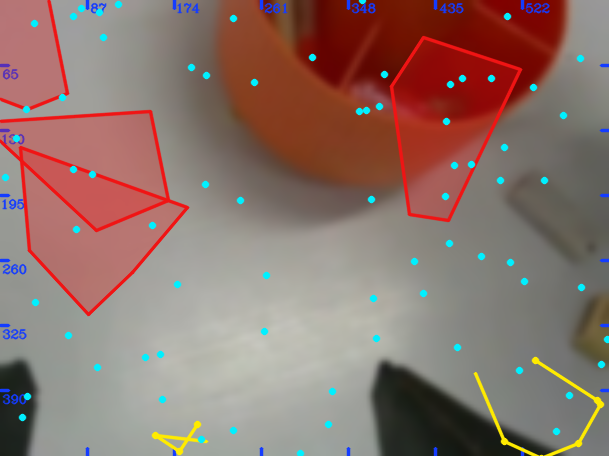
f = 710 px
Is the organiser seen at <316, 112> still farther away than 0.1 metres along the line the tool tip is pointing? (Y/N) Y
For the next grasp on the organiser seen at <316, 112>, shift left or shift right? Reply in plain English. Easy: right.
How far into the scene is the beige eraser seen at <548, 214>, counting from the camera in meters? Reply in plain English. I'd say 0.383 metres.
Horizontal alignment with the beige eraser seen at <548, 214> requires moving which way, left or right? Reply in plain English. Right, I think.
